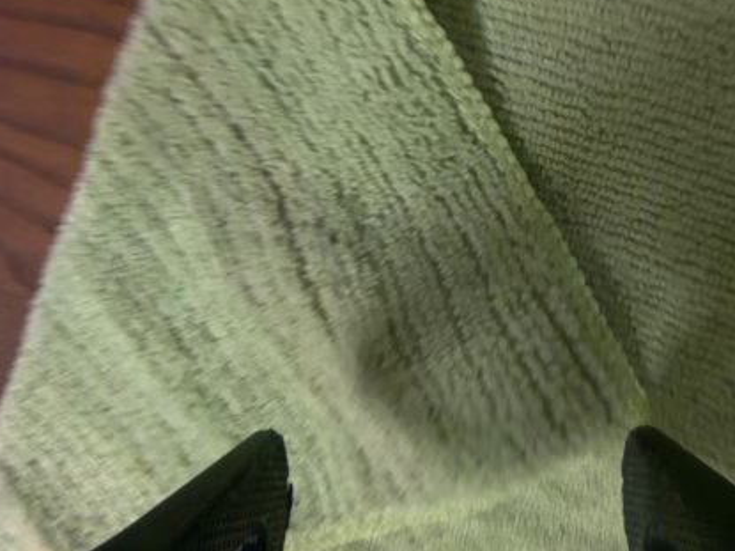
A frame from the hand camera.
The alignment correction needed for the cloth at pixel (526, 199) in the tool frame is 0.014m to the right and 0.038m up.
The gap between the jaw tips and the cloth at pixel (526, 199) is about 0.049m.
